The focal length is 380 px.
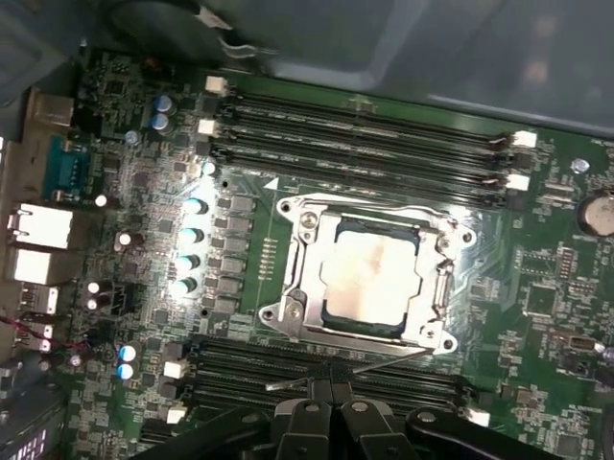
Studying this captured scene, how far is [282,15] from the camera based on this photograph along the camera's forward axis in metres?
0.14

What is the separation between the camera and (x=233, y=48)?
170 mm

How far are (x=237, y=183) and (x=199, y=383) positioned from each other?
10.4 centimetres

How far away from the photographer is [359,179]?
195mm

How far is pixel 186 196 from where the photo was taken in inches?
7.68

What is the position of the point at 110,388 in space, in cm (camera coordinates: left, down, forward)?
(10.3, 8.1, 19.7)

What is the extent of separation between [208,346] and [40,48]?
0.472 feet

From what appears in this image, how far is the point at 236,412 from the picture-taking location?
108 millimetres

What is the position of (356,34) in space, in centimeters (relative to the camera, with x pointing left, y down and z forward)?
(-2.0, -8.0, 14.9)

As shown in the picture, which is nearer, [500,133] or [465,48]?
[465,48]

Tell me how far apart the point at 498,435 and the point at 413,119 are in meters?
0.15

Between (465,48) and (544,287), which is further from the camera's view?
(544,287)

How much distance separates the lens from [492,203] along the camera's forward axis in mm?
189

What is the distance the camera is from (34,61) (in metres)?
0.13

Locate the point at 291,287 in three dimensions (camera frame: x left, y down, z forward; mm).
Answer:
(8, 27, 192)

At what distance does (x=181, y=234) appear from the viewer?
0.19 metres

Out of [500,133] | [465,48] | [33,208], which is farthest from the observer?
[500,133]

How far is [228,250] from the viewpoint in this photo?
0.19 m

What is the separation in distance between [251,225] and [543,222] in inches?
6.04

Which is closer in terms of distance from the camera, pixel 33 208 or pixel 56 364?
pixel 33 208

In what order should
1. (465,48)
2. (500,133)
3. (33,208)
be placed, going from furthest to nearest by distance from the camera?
1. (500,133)
2. (33,208)
3. (465,48)

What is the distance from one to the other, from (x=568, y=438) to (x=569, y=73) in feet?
0.61

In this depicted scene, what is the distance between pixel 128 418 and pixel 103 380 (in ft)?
0.08
